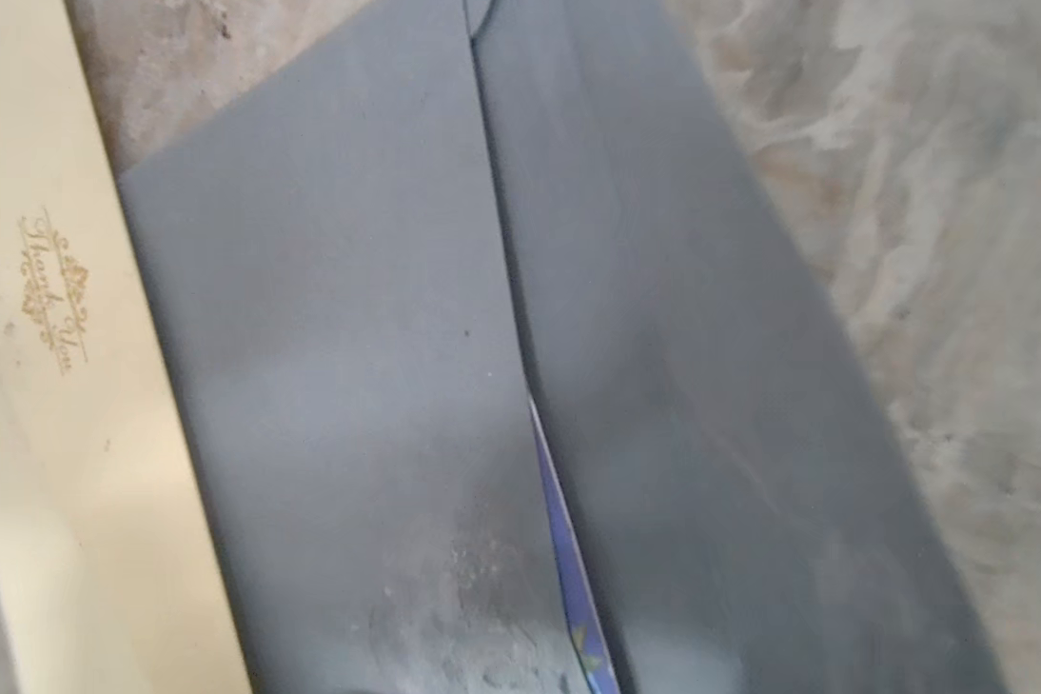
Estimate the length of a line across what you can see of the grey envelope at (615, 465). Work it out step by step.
Physical size ≈ 13.4 cm
Opposite edges: (244, 640), (853, 354)
Size in pixels = √((853 − 244)² + (640 − 354)²) = 673 px
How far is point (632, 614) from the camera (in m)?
0.110
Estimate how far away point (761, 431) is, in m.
0.100
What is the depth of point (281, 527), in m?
0.138
